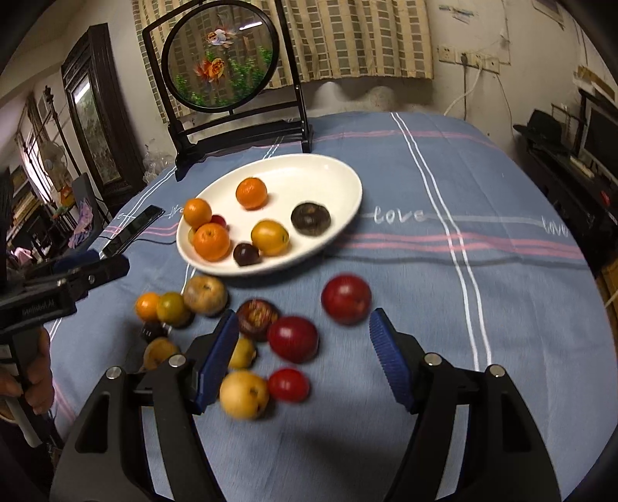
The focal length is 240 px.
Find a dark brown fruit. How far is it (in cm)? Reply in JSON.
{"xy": [309, 218], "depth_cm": 25.8}
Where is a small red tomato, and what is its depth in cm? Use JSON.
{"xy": [288, 384], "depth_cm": 14.5}
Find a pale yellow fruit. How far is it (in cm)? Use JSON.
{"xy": [243, 392], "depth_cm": 13.6}
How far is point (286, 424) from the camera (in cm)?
14.1
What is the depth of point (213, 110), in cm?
46.8
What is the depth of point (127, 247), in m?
0.36
